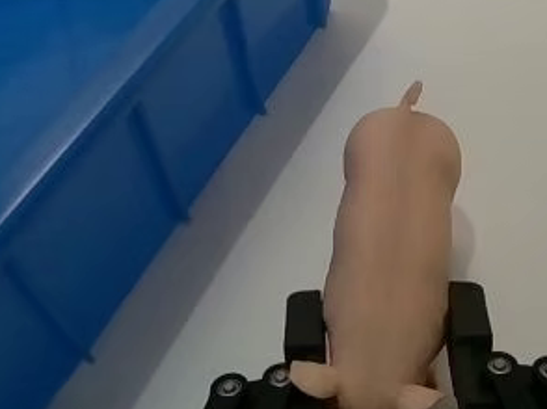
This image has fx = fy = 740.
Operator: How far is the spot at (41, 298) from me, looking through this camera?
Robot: The camera sees the spot at (41, 298) at a depth of 7.0 inches.
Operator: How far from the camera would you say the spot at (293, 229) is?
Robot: From the look of it, the spot at (293, 229) is 8.8 inches from the camera.
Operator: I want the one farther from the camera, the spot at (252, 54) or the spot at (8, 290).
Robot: Comparing how far the spot at (252, 54) and the spot at (8, 290) are from the camera, the farther is the spot at (252, 54).
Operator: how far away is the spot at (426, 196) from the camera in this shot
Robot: In this image, the depth of the spot at (426, 196) is roughly 6.9 inches.
